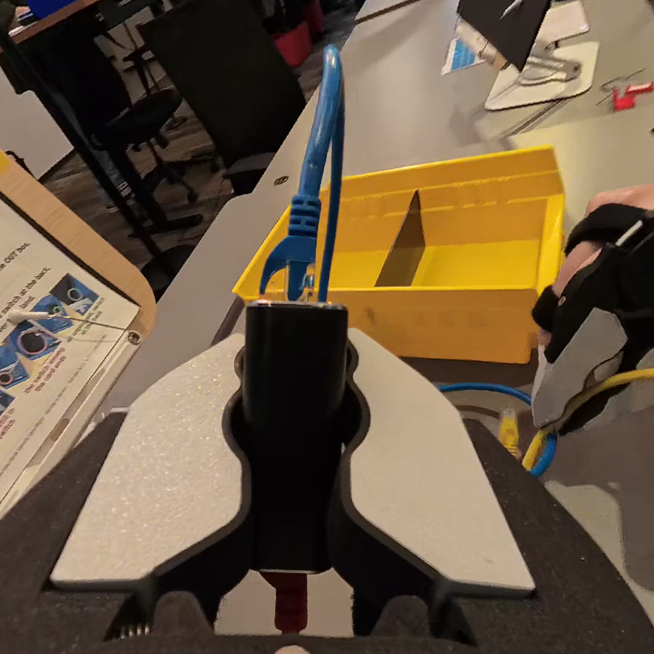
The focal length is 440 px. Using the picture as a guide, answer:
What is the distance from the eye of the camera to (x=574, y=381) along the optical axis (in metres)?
0.28

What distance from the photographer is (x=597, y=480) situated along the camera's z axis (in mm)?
321

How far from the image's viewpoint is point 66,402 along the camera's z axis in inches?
12.90

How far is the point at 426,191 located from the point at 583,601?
0.52m

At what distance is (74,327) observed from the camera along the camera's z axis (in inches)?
14.03

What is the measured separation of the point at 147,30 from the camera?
1267mm

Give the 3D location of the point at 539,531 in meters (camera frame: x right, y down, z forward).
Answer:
(0.034, 0.033, 0.070)

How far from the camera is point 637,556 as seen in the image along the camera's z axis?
0.920ft

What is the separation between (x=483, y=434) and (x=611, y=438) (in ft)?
1.03

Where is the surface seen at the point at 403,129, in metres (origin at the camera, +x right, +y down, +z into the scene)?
(0.147, -0.396, 0.953)

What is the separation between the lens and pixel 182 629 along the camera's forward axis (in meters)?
0.05

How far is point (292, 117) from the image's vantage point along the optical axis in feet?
5.22

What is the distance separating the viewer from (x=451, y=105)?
961 millimetres

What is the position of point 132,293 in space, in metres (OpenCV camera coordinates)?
(-0.189, -0.031, 0.415)
